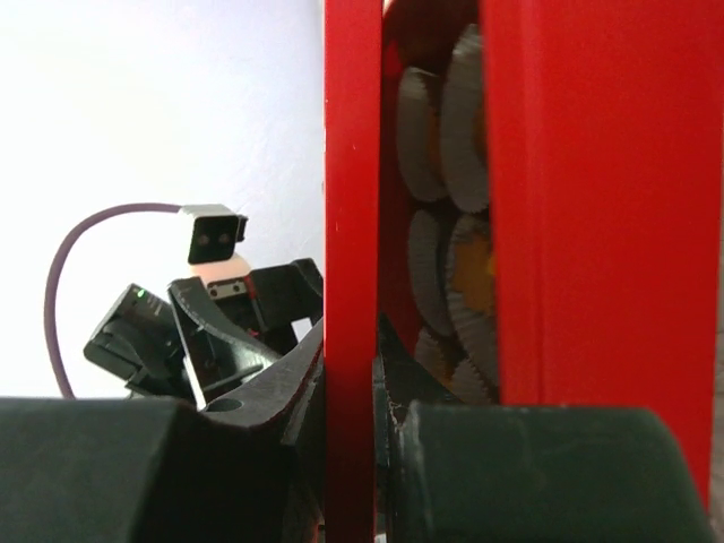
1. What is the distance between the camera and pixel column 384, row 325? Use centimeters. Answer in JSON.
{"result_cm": 13.0}
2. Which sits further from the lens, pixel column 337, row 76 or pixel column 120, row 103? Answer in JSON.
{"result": "pixel column 120, row 103"}
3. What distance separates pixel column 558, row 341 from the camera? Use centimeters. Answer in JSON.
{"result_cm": 11.4}
